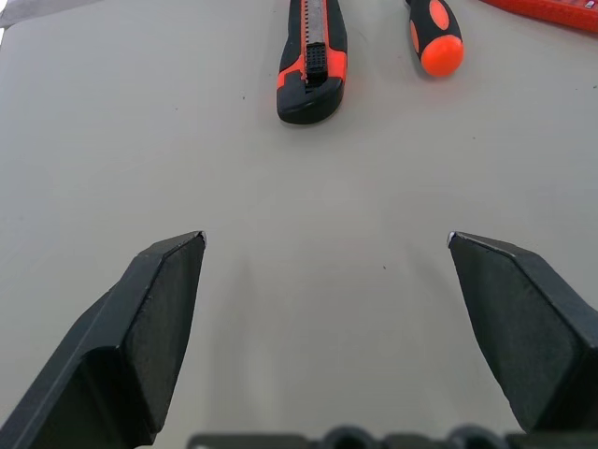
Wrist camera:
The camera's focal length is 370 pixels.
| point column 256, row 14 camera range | 25.3 centimetres |
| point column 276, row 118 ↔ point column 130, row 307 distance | 16.0 centimetres |
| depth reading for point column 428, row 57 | 19.8 centimetres |
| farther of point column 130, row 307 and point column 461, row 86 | point column 461, row 86 |
